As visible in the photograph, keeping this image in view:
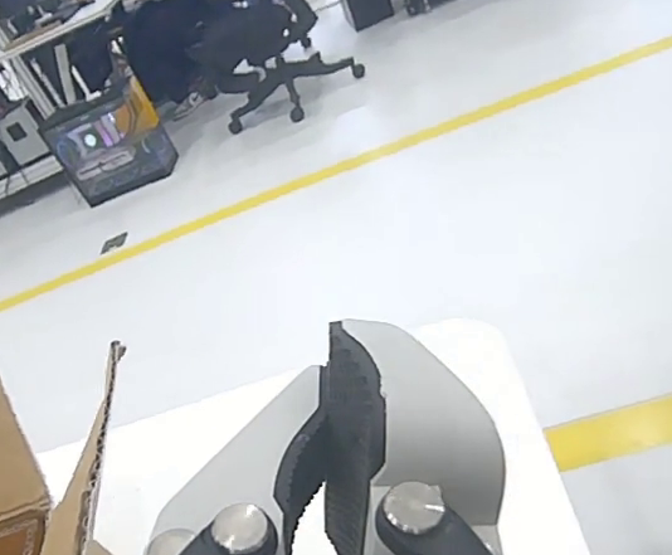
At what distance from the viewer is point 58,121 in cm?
284.8

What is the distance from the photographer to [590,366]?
1.190 m

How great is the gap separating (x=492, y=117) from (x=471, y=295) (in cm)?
90.9

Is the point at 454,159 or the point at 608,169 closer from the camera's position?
the point at 608,169

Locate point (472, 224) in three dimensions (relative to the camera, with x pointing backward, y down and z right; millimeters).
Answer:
(-1733, -141, 366)

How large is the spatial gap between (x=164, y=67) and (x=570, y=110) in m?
2.231

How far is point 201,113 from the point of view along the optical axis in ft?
11.317

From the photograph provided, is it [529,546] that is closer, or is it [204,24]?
[529,546]

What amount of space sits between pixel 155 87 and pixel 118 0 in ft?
1.673

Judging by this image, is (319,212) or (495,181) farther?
(319,212)

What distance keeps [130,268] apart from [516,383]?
2101 mm

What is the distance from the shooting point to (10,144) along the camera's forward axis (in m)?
3.235

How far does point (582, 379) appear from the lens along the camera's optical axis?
3.846 ft

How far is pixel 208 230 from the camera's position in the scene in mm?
2321

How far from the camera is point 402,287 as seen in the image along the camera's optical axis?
5.338 feet

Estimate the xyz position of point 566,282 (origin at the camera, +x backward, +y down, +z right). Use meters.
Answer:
(-1.406, 0.015, 0.521)

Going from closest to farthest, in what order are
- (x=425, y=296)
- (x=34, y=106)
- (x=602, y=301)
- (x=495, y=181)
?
(x=602, y=301) < (x=425, y=296) < (x=495, y=181) < (x=34, y=106)

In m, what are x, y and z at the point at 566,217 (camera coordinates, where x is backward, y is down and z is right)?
(-1.598, -0.152, 0.584)

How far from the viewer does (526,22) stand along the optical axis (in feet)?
8.862

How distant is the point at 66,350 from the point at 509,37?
214.9 centimetres

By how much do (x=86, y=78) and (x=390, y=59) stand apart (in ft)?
4.783

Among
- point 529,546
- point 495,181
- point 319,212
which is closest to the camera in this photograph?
point 529,546

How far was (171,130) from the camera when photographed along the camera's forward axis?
3401 mm
